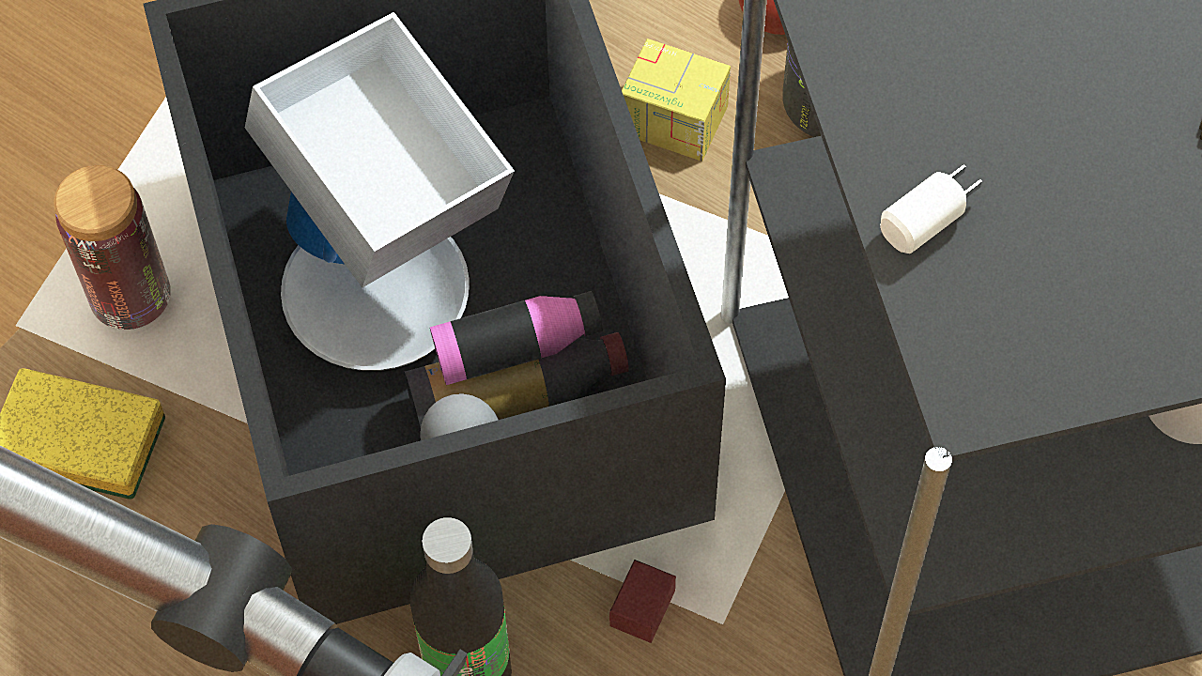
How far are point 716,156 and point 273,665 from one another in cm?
59.8

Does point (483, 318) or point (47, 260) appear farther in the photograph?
point (47, 260)

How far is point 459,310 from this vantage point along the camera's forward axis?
173.4 centimetres

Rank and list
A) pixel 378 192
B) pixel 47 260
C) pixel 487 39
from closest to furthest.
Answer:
1. pixel 378 192
2. pixel 487 39
3. pixel 47 260

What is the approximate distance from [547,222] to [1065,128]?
1.885ft

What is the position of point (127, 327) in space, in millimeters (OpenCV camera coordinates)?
(-356, -8, 1762)

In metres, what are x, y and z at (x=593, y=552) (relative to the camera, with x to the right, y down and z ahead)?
(-0.006, 0.154, 1.680)

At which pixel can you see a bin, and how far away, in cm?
(377, 148), 166.9 cm

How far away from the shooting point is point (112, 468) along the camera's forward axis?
1688 millimetres

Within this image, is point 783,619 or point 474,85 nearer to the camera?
point 783,619

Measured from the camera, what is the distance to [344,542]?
5.067 ft

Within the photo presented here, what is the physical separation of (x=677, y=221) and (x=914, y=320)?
56.5 centimetres

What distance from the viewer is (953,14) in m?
1.362

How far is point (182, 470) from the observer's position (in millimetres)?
1716

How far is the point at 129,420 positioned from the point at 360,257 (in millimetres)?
237

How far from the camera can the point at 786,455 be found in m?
1.709

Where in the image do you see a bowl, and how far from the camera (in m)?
(376, 310), 1.770 m

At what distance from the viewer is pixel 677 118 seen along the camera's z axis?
5.910ft

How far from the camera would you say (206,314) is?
5.833 ft
